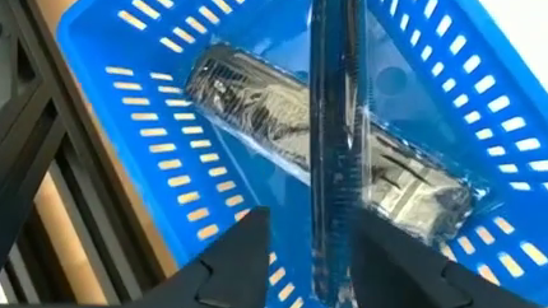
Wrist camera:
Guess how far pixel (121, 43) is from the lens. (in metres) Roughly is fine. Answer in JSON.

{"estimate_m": 0.16}

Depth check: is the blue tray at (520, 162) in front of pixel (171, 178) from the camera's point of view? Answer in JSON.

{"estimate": true}

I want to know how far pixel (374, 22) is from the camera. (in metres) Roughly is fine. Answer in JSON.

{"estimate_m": 0.17}

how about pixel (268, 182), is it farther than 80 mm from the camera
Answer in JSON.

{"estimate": true}

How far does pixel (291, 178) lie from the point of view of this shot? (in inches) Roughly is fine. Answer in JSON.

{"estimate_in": 7}

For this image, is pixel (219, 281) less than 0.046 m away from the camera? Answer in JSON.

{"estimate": false}

